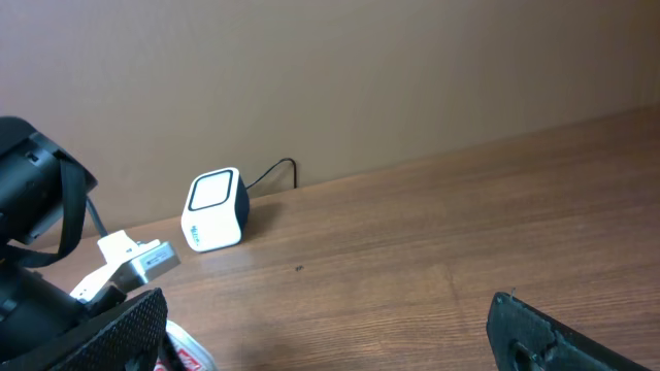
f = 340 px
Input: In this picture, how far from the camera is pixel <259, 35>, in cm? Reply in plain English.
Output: Pixel <259, 35> has a depth from the camera of 54.3 centimeters.
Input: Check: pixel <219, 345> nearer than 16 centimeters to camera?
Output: no
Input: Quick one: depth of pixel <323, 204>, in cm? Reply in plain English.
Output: The estimated depth of pixel <323, 204> from the camera is 56.3 centimeters.
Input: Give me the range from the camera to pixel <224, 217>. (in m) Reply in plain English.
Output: Relative to the camera, pixel <224, 217> sits at a depth of 0.498 meters.
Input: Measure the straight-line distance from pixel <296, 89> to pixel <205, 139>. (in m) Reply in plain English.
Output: The distance of pixel <296, 89> from pixel <205, 139> is about 0.197 meters.
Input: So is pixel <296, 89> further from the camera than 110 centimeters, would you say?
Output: no
